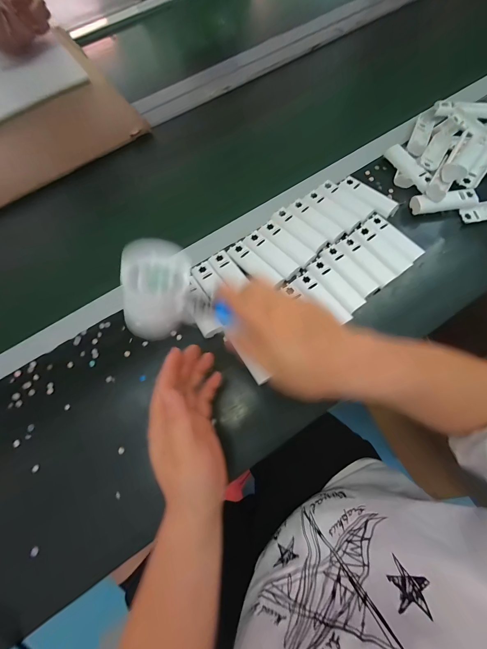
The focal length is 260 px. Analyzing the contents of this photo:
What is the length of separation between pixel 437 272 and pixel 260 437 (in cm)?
40.0

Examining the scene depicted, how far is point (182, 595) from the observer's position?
0.731 ft

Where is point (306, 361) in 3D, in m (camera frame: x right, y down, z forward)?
(0.051, 0.030, 0.213)

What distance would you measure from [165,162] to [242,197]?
8.47 inches

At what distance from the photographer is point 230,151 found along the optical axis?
68.4cm

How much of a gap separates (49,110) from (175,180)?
298 millimetres

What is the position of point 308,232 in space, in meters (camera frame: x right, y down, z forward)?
(0.108, -0.154, 0.442)

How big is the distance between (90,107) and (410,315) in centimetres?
84.0

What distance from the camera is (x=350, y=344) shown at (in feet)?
0.78

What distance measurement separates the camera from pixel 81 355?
40.0 centimetres

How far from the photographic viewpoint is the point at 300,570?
29.9 centimetres

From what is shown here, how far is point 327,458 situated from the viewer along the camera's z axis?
1.762 feet

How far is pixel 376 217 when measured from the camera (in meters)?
0.45

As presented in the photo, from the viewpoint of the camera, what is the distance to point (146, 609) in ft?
0.81

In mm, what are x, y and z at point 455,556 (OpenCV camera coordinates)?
(174, 191, 218)

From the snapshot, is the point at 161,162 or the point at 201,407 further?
the point at 161,162

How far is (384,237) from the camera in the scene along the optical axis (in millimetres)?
435

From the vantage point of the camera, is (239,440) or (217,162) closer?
(239,440)

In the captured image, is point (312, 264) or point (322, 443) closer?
point (312, 264)

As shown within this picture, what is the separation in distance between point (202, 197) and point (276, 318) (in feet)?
2.15

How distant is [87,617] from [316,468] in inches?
16.54

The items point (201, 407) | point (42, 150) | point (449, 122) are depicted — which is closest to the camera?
point (201, 407)

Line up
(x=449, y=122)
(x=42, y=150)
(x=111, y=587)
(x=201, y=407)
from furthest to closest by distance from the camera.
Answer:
1. (x=42, y=150)
2. (x=449, y=122)
3. (x=111, y=587)
4. (x=201, y=407)
